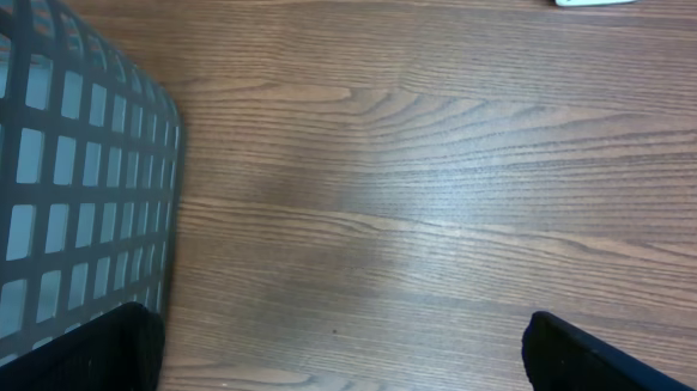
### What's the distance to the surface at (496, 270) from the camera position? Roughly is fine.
37 cm

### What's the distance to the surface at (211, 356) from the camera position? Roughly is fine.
39 cm

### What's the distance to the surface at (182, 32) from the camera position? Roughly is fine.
40 cm

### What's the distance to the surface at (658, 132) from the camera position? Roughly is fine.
37 cm

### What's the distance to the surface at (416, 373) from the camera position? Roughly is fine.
38 cm

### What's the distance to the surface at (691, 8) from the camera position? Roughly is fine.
37 cm

